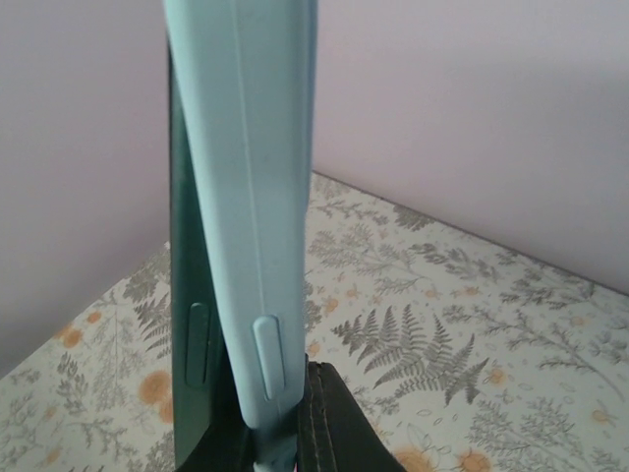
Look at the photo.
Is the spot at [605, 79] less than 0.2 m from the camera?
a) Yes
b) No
b)

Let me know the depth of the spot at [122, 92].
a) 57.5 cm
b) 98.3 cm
a)

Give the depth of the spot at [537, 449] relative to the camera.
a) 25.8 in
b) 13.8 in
b)

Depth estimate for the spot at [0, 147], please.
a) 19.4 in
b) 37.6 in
a)

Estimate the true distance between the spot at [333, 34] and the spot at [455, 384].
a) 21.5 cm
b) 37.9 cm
b)

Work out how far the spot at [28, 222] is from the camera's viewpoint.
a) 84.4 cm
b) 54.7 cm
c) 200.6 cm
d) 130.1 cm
b)

